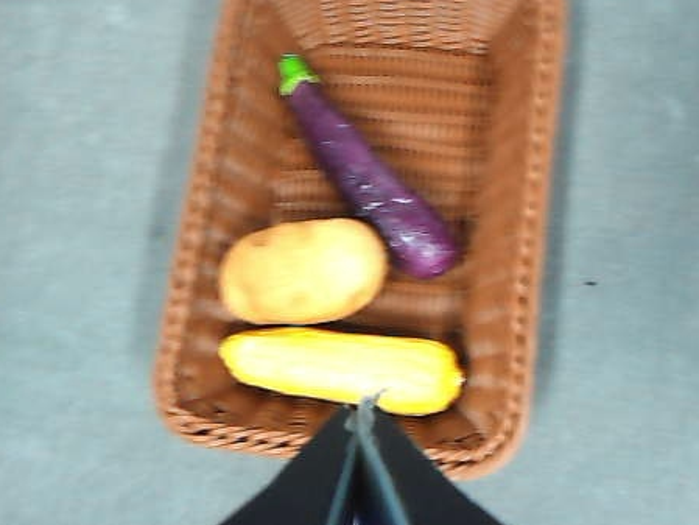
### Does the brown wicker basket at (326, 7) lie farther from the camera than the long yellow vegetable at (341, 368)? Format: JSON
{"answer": true}

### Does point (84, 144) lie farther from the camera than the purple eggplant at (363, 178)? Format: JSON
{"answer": true}

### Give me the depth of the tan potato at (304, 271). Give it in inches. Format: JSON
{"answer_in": 14.5}

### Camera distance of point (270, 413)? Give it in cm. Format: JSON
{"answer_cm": 38.2}

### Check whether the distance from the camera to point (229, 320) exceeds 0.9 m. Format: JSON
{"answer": false}

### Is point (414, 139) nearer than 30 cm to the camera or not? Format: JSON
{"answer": false}

